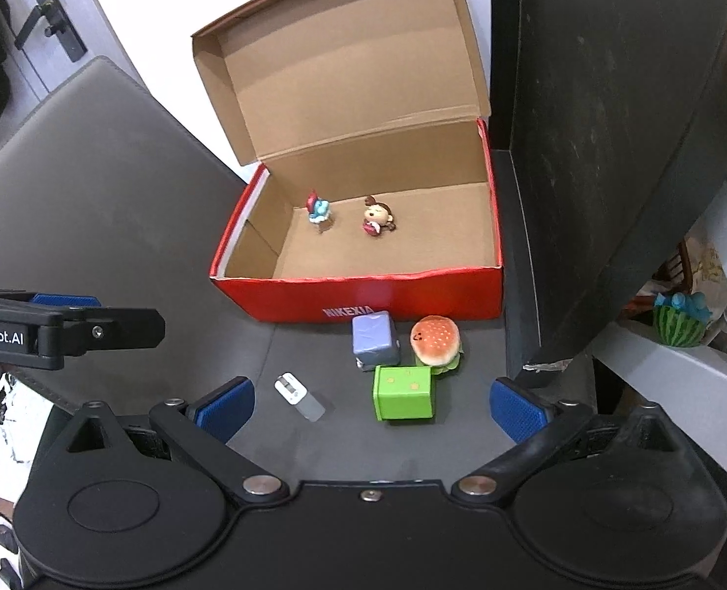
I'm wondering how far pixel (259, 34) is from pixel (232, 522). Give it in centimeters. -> About 48.2 centimeters
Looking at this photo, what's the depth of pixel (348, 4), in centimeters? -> About 30.8 centimeters
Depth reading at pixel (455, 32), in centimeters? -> About 30.5 centimeters
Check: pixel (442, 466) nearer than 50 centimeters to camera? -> Yes
